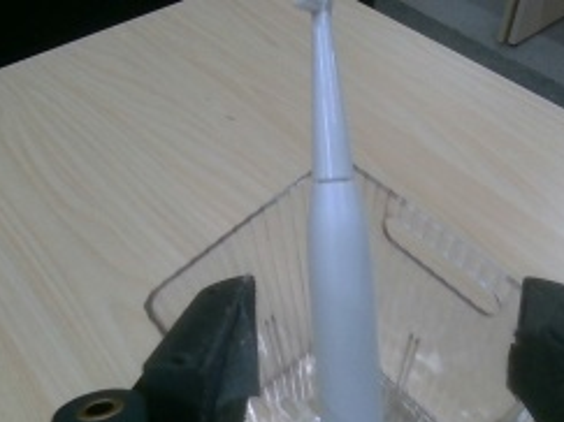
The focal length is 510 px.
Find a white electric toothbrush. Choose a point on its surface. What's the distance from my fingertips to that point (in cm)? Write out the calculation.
Where the fingertips would meet: pixel (380, 307), depth ~ 11.2 cm
White electric toothbrush: pixel (342, 293), depth ~ 15.3 cm
Ahead = object depth - fingertip depth = 15.3 - 11.2 = 4.1 cm
Right of the fingertips ~ -0.8 cm
Down from the fingertips ~ -0.2 cm
Total distance = sqrt(ahead**2 + right**2 + down**2) = sqrt(4.1**2 + (-0.8)**2 + (-0.2)**2) = 4.2 cm
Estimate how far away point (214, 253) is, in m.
0.17
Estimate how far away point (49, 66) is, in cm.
43.0
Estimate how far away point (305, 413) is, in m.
0.25
